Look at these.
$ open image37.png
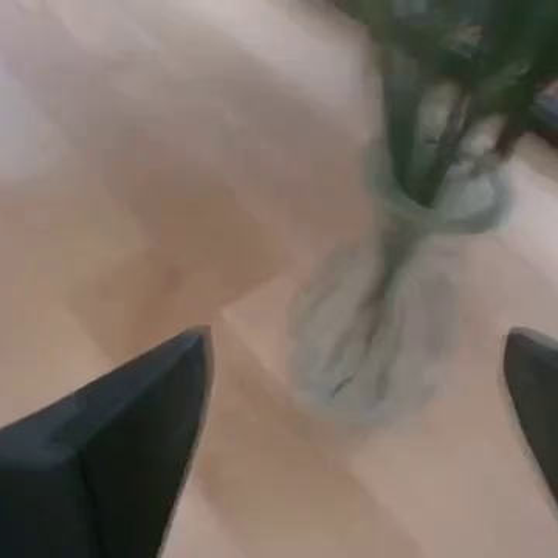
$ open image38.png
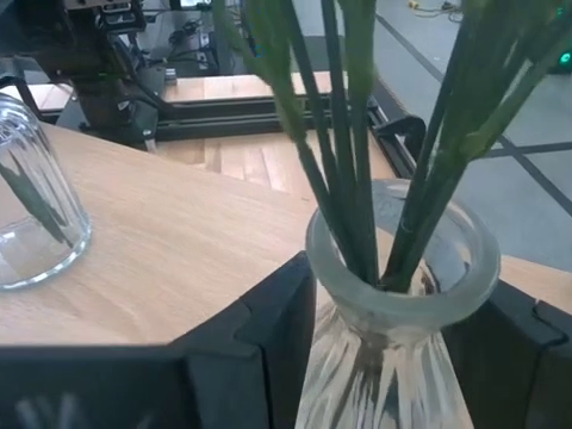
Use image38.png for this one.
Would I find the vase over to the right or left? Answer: left
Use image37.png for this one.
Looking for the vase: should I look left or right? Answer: right
